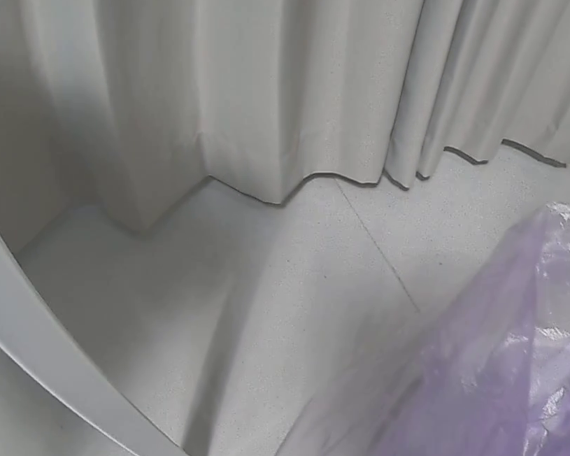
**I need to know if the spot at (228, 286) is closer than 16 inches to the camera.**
nope

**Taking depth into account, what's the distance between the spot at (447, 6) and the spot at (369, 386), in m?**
I get 0.500 metres.

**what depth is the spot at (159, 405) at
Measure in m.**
Approximately 0.386 metres.

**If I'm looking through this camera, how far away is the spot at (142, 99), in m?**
Somewhere near 0.473 metres.

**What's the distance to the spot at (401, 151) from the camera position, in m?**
Looks like 0.595 metres.

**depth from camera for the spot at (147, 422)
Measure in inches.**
9.0 inches from the camera.

